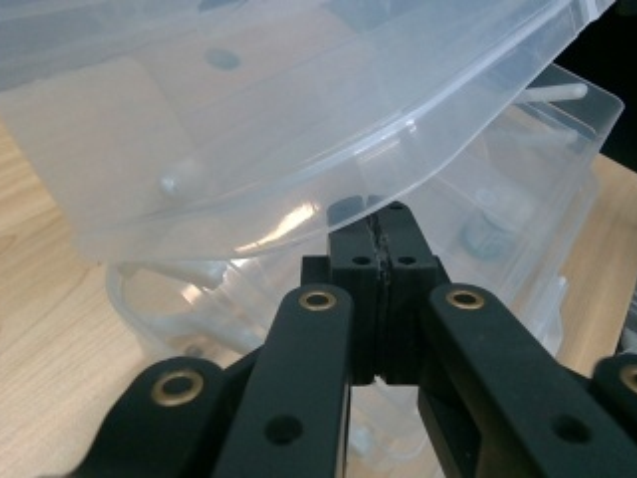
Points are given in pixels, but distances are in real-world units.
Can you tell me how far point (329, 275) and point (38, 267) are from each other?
0.308 m

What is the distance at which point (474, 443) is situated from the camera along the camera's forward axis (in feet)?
0.215

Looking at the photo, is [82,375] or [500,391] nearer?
[500,391]

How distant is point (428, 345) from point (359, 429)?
227 millimetres

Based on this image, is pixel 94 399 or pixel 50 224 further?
pixel 50 224

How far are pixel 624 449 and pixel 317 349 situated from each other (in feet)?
0.128

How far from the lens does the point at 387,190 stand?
0.101 meters

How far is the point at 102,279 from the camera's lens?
0.320 meters

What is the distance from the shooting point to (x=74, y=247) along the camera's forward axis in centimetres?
32.8

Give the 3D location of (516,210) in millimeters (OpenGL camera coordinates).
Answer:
(204, 30, -437)

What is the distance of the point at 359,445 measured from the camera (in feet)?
0.899

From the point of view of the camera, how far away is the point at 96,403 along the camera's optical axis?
268 millimetres

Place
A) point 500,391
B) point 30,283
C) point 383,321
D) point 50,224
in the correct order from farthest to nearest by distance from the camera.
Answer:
point 50,224 > point 30,283 > point 383,321 > point 500,391

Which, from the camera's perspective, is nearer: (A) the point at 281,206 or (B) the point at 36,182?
(A) the point at 281,206

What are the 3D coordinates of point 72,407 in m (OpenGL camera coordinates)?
(-0.149, -0.102, -0.265)

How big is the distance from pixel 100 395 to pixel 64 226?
0.475 ft

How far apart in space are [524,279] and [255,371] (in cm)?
37.4

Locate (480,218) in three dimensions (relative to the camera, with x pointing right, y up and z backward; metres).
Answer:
(0.160, 0.021, -0.420)

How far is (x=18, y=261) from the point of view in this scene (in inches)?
12.53

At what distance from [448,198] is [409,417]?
0.734ft

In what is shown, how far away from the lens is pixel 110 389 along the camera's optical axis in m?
0.274

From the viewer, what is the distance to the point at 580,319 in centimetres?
36.7

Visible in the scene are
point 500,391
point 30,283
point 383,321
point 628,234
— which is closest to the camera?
point 500,391
